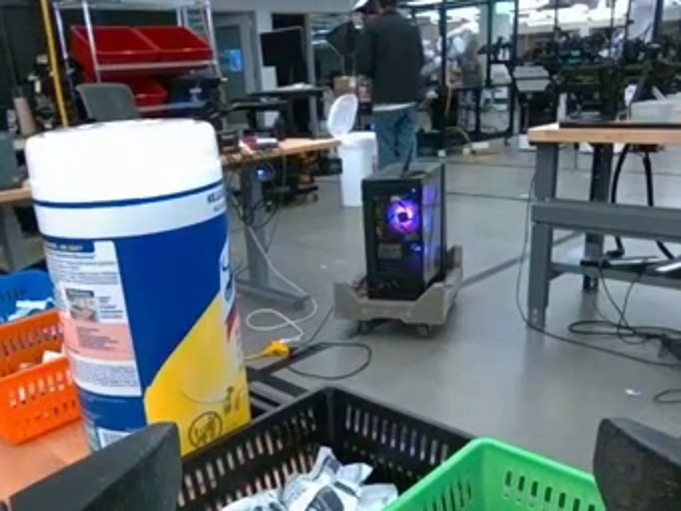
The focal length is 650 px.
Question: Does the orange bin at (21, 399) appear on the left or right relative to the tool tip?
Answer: left

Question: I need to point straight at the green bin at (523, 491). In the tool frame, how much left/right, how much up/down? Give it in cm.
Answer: right: 8.7 and down: 12.8

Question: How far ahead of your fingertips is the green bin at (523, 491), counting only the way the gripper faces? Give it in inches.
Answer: 6.8

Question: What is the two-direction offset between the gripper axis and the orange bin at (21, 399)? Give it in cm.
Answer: left: 21.9 and down: 14.3

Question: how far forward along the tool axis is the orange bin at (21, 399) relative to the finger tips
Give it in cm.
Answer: 30.3

